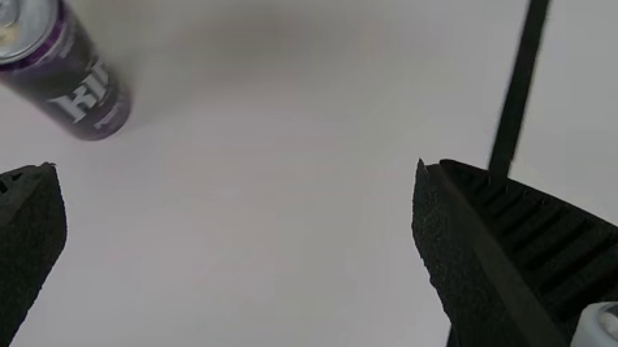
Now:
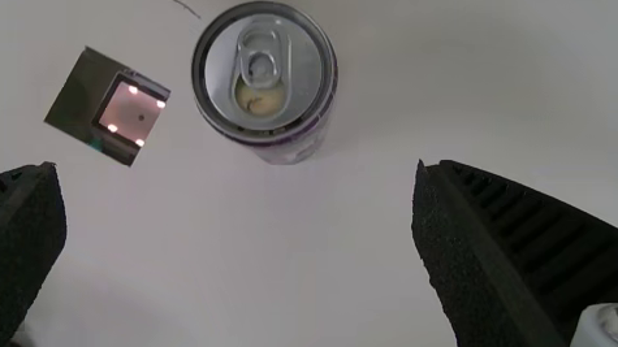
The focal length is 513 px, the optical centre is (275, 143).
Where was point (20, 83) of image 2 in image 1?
out of view
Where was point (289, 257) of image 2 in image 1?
[108, 220]
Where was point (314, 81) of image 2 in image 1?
[44, 18]
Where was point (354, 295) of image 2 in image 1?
[168, 245]
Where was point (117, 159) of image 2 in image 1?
out of view
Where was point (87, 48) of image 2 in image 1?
out of view
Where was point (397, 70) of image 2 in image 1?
[189, 54]
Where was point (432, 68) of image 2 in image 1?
[218, 48]
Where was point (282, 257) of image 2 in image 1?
[102, 221]
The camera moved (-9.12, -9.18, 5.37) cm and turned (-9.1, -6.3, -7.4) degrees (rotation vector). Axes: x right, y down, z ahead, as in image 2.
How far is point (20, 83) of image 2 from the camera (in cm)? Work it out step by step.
Match in image 1: out of view, so can't triangulate
Depth ≈ 35.2 cm
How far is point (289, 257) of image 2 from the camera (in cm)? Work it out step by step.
Match in image 1: (108, 220)
Lens distortion: small
Corrected for the turn = (108, 220) rotated by (9.1, 6.3, 7.4) degrees = (166, 119)
Parallax in y = 119 - 257 = -138 px
Pixels from centre = 119 - 143 = -24 px
Depth = (focal length × move down - pixels from centre × move ahead) / parallax = (513 × (-9.18) - (-24) × 5.37) / (-138) = (-4709.34 - (-128.88)) / (-138) = -4580.46 / (-138) = 33.2 cm
